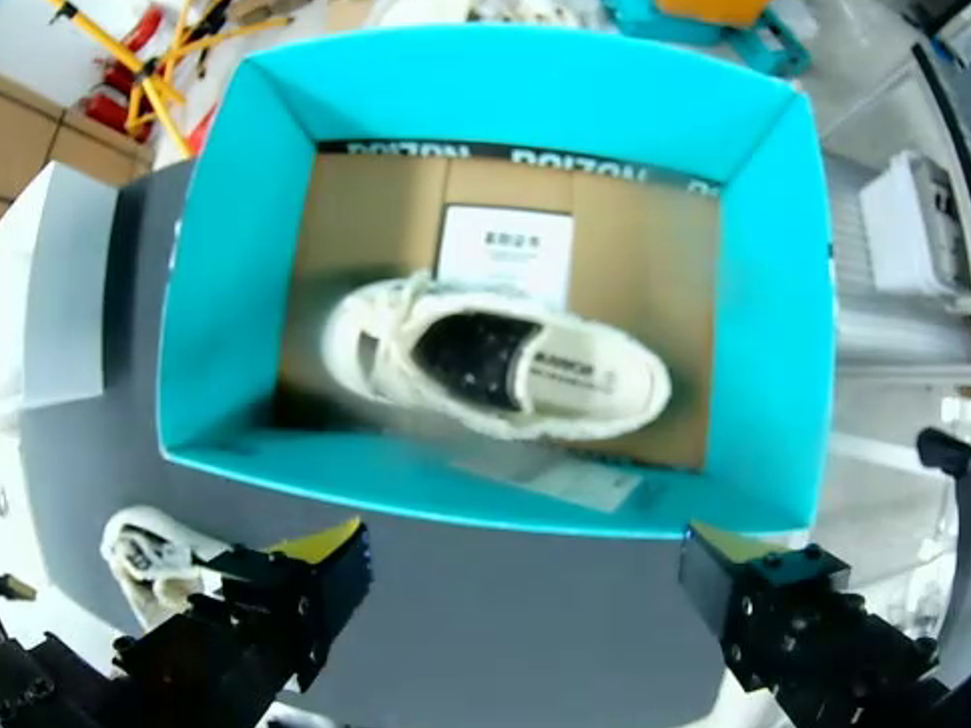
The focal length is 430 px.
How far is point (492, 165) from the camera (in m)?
0.342
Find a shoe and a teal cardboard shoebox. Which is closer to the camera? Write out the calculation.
Shoe: at (498, 361), depth ≈ 28.3 cm
Teal cardboard shoebox: at (721, 125), depth ≈ 25.3 cm
Compare the depths: 25.3 < 28.3
Closer to the camera: teal cardboard shoebox
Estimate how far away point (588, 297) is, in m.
0.344
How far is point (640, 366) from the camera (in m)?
0.297
